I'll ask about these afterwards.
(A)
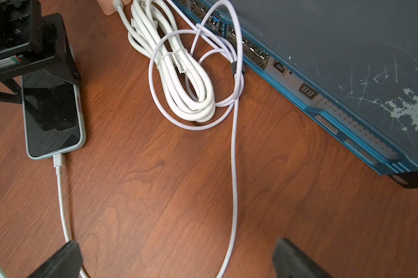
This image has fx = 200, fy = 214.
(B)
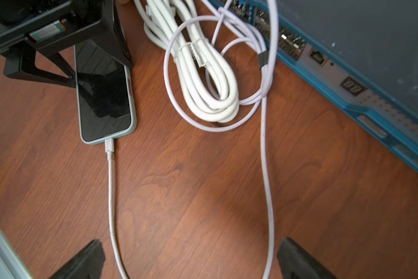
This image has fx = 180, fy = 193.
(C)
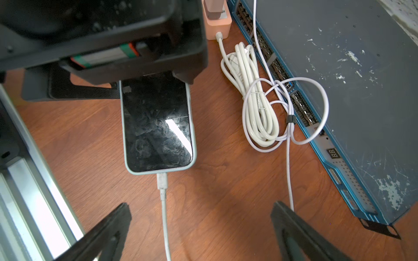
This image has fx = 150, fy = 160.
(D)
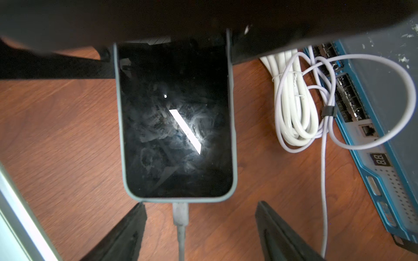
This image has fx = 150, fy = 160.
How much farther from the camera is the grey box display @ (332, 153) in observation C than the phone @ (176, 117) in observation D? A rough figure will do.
14 cm.

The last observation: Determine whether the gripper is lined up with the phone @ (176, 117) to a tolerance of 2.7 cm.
No.

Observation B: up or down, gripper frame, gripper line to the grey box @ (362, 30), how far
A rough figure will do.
10 cm up.

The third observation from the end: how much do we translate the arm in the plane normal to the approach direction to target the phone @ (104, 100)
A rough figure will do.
11 cm left; 4 cm up.

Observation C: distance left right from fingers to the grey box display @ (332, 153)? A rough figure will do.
20 cm right.

